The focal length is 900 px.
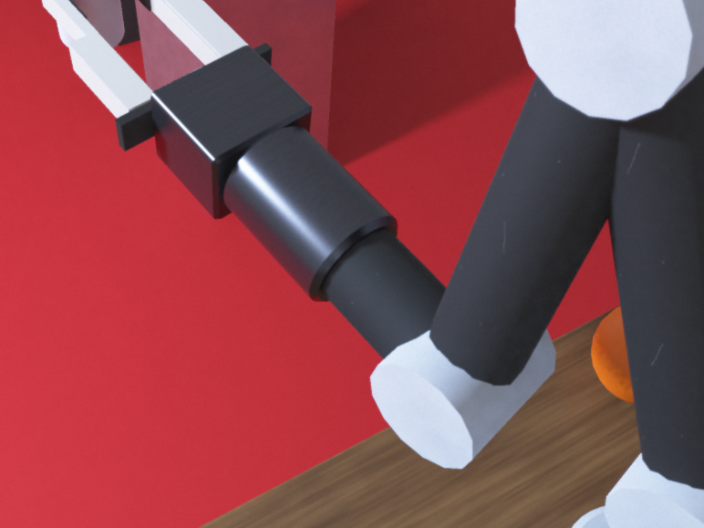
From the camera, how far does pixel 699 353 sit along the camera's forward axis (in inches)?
12.24

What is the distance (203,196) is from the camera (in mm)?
439

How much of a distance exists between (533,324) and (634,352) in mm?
37

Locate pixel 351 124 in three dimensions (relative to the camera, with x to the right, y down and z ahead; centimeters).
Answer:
(-0.1, -32.1, 206.7)

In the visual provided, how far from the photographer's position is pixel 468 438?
35.6cm

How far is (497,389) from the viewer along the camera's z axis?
36.3 cm

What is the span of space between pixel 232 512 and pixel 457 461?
16.2 cm

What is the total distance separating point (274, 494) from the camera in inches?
19.35

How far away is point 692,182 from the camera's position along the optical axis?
0.28m

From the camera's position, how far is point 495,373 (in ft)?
1.17

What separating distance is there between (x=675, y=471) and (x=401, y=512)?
182 mm

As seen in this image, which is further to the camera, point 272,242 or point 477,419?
point 272,242

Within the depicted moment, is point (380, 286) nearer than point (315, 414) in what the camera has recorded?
Yes

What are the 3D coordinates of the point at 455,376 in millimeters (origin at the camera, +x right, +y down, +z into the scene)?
(41, 44, 356)

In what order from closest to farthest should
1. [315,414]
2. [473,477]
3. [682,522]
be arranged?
[682,522], [473,477], [315,414]

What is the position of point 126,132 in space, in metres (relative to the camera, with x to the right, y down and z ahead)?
(-0.109, -0.064, 0.435)

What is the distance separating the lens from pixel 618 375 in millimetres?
515

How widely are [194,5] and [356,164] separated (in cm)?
150.8

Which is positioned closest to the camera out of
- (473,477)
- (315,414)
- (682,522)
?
(682,522)

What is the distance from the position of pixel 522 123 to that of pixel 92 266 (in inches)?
61.36

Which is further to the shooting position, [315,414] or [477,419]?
[315,414]

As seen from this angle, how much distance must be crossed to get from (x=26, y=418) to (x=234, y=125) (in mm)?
1261

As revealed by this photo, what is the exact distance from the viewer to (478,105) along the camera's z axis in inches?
84.26
